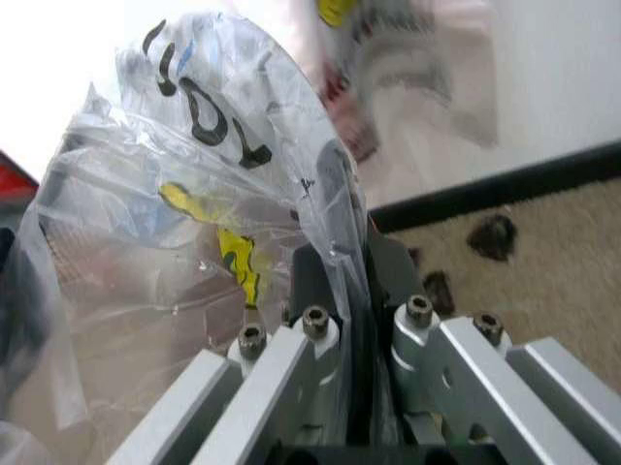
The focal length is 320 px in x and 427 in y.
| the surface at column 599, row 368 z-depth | 13.8 inches. |
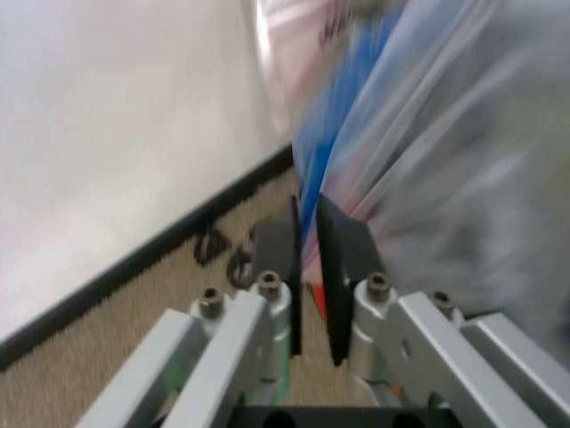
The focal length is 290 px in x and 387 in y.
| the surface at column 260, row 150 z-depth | 19.3 inches. |
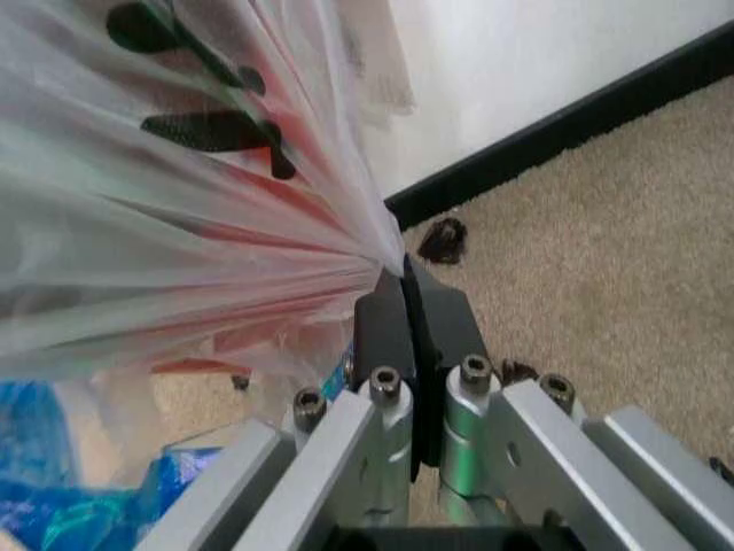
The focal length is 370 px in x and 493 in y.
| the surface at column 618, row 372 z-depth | 13.3 inches. |
